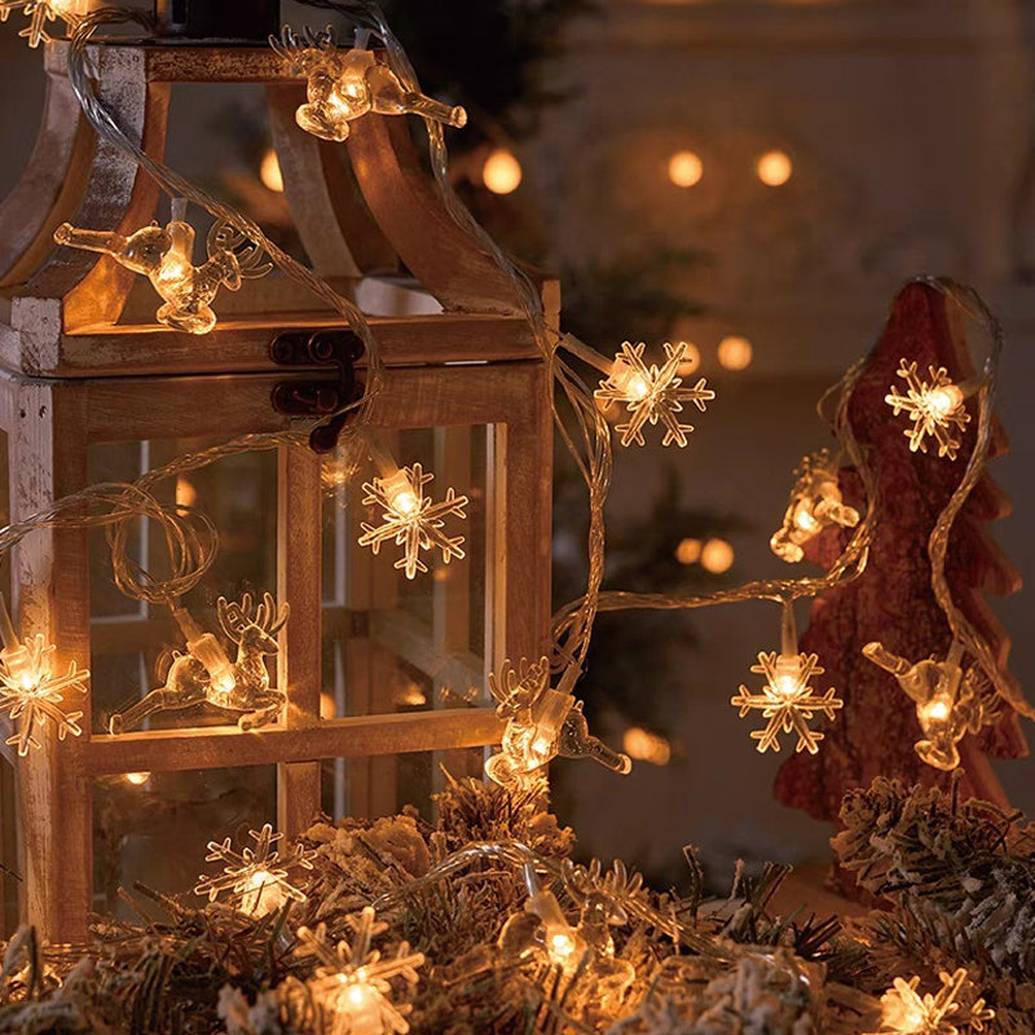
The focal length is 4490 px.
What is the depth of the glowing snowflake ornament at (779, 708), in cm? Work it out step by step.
Edges: (730, 702), (842, 702)
True span ≈ 4.2 cm
Apparent span = 842 - 730 = 112 px
Depth = focal length * true span / apparent span = 4490 * 4.2 / 112 = 168.4 cm
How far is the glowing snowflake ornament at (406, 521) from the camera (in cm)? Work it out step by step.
Edges: (413, 464), (413, 579)
True span ≈ 4.1 cm
Apparent span = 579 - 464 = 115 px
Depth = focal length * true span / apparent span = 4490 * 4.1 / 115 = 160.1 cm
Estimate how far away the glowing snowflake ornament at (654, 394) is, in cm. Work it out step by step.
Edges: (594, 394), (714, 394)
True span ≈ 4.3 cm
Apparent span = 714 - 594 = 120 px
Depth = focal length * true span / apparent span = 4490 * 4.3 / 120 = 160.9 cm
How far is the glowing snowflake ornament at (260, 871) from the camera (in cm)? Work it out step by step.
Edges: (194, 893), (304, 893)
True span ≈ 3.8 cm
Apparent span = 304 - 194 = 110 px
Depth = focal length * true span / apparent span = 4490 * 3.8 / 110 = 155.1 cm
